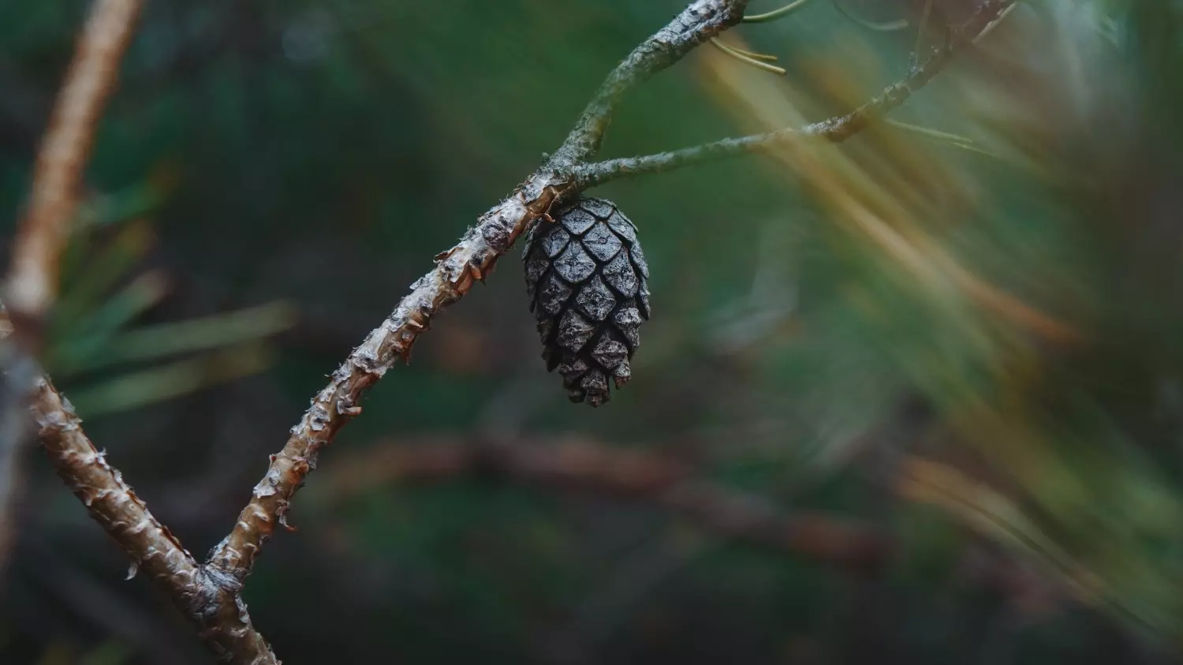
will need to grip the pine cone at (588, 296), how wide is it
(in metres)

0.023 metres wide.

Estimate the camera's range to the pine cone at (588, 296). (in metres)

The depth is 0.275 metres.

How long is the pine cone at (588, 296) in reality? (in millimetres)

Looks like 41 millimetres.

